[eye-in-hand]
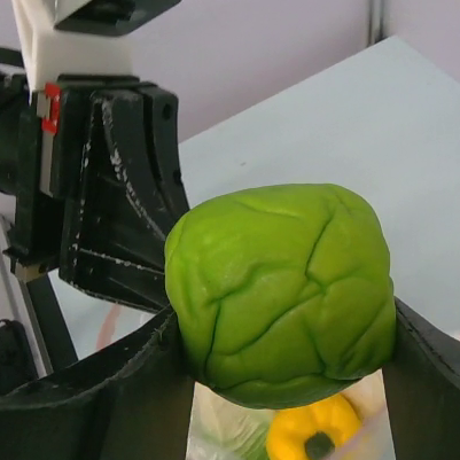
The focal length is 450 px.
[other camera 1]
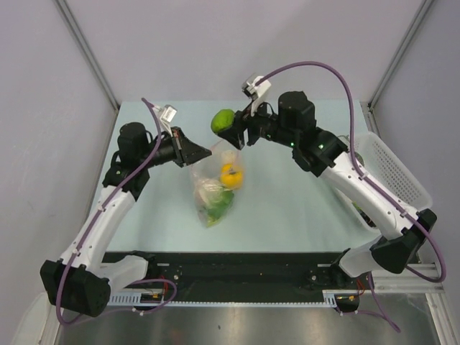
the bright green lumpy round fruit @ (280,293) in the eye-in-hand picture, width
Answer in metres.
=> Measured across, the bright green lumpy round fruit @ (280,293) in the eye-in-hand picture comes to 0.058 m.
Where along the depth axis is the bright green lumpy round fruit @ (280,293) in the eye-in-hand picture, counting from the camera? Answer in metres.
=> Measured from the camera, the bright green lumpy round fruit @ (280,293) in the eye-in-hand picture is 0.110 m away.
